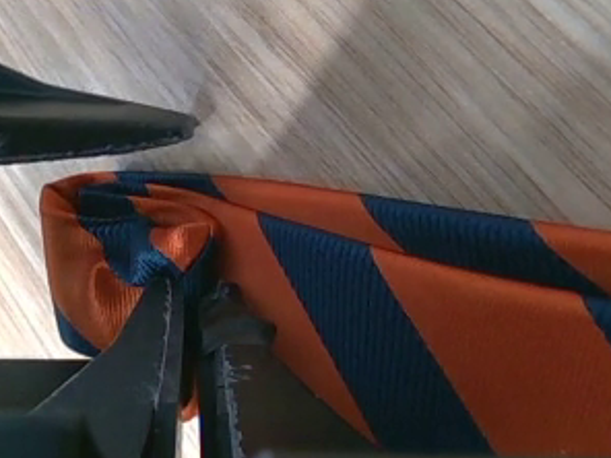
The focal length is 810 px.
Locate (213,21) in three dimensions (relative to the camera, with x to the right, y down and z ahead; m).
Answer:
(-0.016, -0.037, 0.140)

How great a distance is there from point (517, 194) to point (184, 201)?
61 mm

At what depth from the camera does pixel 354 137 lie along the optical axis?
128 mm

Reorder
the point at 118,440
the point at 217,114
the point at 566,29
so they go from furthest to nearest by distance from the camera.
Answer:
the point at 217,114 → the point at 566,29 → the point at 118,440

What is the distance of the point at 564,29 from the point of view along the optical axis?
0.103 meters

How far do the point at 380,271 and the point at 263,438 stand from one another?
50 mm

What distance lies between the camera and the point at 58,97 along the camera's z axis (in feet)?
0.443

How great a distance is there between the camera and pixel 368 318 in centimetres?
12.7

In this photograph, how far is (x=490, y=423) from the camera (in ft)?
0.388

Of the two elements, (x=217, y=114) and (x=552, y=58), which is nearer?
(x=552, y=58)

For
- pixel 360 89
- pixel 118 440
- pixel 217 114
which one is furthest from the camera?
pixel 217 114

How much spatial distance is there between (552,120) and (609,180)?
1.0 cm

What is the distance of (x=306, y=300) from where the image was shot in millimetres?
134

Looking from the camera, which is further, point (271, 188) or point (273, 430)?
point (271, 188)

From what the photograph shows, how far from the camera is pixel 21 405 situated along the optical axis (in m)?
0.136

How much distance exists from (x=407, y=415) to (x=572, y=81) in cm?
5.5

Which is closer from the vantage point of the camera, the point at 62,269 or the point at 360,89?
the point at 360,89

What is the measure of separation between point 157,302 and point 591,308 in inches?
2.42

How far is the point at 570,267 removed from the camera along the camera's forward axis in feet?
0.353

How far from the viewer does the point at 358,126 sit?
4.99 inches

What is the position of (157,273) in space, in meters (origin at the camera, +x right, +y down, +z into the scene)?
(-0.026, 0.008, 0.141)

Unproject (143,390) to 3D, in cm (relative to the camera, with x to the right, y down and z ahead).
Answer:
(-1.8, 1.8, 9.0)
